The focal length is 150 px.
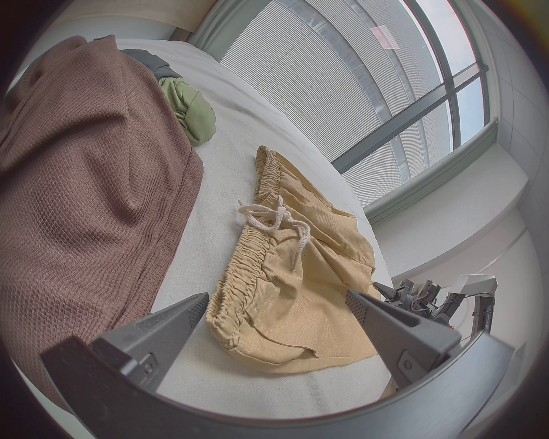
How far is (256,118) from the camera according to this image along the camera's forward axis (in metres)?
0.398

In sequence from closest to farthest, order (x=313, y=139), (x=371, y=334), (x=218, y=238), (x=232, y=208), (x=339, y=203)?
(x=371, y=334), (x=218, y=238), (x=232, y=208), (x=339, y=203), (x=313, y=139)

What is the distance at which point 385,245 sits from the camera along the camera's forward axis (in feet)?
5.409

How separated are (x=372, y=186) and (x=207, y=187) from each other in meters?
1.859

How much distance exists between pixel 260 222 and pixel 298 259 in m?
0.059

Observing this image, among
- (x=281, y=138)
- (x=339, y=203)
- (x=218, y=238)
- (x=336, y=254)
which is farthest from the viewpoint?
(x=339, y=203)

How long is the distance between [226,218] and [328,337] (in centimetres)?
22.8

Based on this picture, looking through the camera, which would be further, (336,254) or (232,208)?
(336,254)

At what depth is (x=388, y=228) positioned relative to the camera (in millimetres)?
1673

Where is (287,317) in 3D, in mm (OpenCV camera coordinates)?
(16, 114, 152)

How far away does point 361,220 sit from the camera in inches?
34.58

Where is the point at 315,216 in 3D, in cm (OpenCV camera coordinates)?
(6.0, -0.6, 21.2)

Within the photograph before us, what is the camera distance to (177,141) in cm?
14.7

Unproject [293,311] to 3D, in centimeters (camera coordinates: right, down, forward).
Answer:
(2.5, 11.4, 16.5)

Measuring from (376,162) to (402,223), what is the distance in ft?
3.067

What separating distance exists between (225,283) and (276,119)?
74.8cm

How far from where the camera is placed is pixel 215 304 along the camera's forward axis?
92 millimetres

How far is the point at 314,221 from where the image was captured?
21.0 cm

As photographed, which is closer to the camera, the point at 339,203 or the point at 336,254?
the point at 336,254

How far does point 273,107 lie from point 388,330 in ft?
3.451

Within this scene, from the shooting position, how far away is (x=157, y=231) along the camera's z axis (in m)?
0.098

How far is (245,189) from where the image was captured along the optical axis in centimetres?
22.3

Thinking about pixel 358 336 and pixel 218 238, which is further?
pixel 358 336
